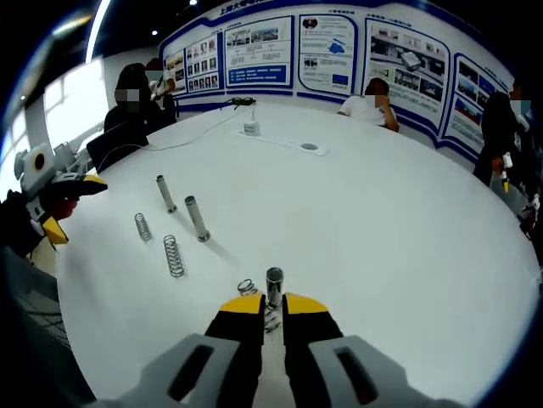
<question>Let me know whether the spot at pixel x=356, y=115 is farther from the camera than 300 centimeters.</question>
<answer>no</answer>
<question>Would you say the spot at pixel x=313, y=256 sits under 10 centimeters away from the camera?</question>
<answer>no</answer>
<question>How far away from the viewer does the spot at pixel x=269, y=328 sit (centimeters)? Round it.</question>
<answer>13 centimeters</answer>
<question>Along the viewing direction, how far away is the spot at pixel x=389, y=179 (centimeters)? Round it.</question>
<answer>31 centimeters</answer>
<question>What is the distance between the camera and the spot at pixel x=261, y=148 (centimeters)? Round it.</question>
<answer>40 centimeters</answer>
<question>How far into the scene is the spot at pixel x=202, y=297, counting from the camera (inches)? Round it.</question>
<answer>6 inches</answer>
